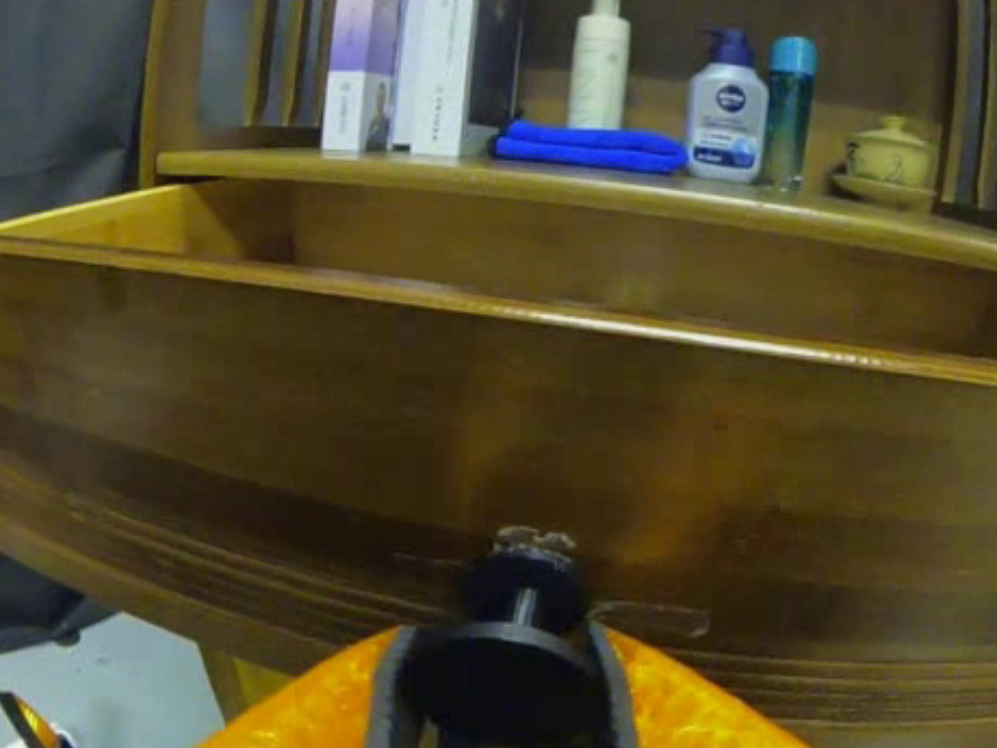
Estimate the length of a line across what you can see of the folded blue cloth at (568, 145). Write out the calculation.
Actual size ≈ 13.3 cm
Edges: (495, 139), (687, 156)
Size in the image = √((687 − 495)² + (156 − 139)²) = 193 px
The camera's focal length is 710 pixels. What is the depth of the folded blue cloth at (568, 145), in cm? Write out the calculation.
Distance = focal length × actual size ÷ size in the image = 710 × 13.3 ÷ 193 = 48.9 cm
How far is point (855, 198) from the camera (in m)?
0.51
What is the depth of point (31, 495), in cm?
18.6
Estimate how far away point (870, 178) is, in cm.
48.7
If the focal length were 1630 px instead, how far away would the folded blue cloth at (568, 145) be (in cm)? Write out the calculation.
Distance = focal length × actual size ÷ size in the image = 1630 × 13.3 ÷ 193 = 112.3 cm
